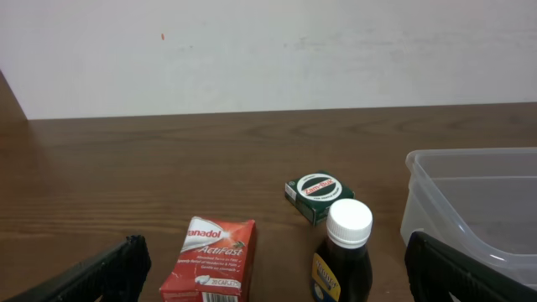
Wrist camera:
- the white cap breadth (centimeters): 3
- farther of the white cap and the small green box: small green box
